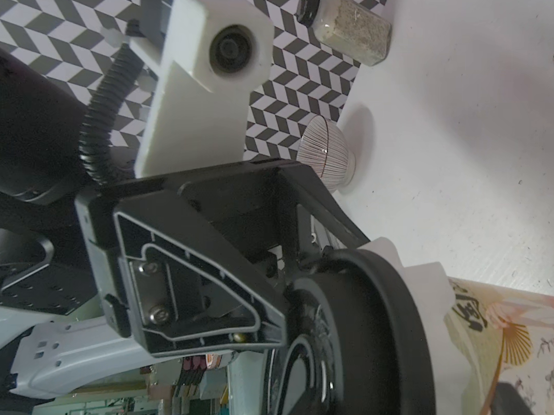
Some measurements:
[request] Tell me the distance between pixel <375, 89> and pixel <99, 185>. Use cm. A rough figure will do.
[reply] about 35 centimeters
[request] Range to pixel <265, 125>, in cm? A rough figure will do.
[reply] about 59 centimeters
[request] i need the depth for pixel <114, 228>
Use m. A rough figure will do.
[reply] about 0.16 meters
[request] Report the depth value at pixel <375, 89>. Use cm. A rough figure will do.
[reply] about 43 centimeters
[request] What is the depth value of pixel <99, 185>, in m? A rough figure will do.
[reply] about 0.17 meters
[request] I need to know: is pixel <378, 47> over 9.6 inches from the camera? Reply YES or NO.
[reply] YES
